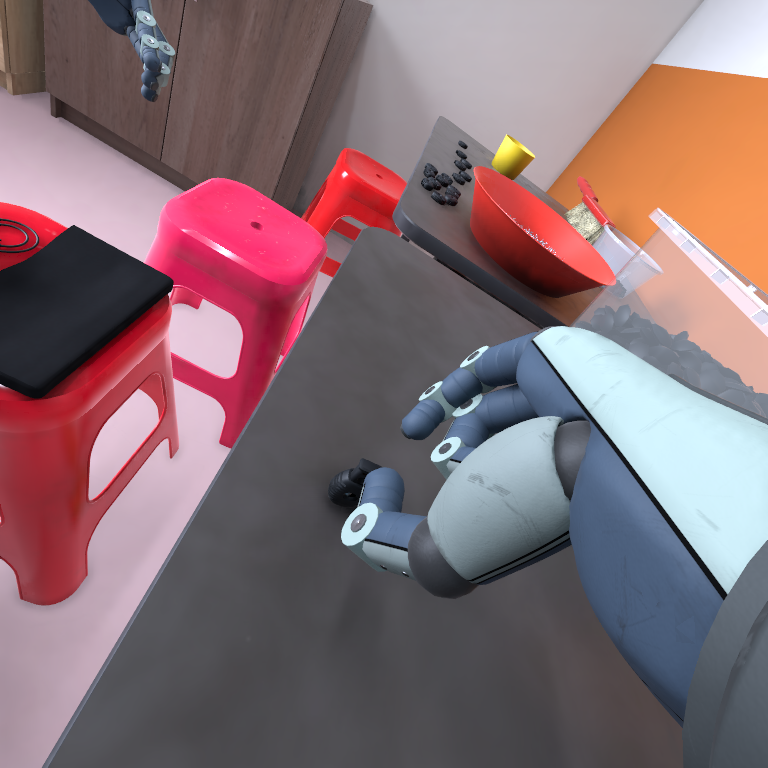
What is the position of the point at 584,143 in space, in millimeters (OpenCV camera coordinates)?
(770, -924, 1550)

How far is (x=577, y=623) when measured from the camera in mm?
199

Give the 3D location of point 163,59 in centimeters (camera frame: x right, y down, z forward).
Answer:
(-18.3, -27.0, 33.5)

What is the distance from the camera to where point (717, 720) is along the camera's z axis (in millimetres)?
41

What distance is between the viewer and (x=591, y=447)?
7.0 cm

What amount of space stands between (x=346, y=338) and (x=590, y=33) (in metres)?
1.75

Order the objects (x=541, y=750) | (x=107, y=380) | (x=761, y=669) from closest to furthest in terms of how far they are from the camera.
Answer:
(x=761, y=669) → (x=541, y=750) → (x=107, y=380)

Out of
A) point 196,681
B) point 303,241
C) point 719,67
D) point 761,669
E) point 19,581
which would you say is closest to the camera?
point 761,669

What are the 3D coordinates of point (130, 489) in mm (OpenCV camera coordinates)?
(-517, 215, 822)

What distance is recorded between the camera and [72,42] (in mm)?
1258

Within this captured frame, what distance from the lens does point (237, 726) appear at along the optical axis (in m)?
0.11

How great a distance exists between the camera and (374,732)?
128mm

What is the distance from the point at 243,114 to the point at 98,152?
0.58m

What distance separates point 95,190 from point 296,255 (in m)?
0.97

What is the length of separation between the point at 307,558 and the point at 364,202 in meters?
1.32

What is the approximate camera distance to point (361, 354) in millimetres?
244

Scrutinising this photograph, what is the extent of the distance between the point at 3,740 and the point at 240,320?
2.291 ft

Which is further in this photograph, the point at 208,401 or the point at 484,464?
the point at 208,401

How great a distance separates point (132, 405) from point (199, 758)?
98.4 centimetres

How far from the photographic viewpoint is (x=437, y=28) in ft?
4.62

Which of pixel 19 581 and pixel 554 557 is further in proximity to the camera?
pixel 19 581

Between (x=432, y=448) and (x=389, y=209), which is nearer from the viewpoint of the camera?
(x=432, y=448)

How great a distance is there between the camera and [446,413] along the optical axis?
0.15 m
